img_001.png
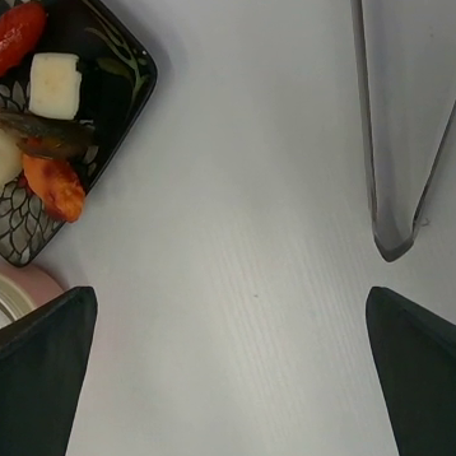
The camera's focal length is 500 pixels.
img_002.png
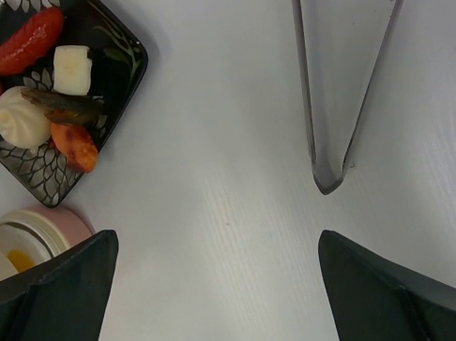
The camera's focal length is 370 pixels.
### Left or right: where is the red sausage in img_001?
left

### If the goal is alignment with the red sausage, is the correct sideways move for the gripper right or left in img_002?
left

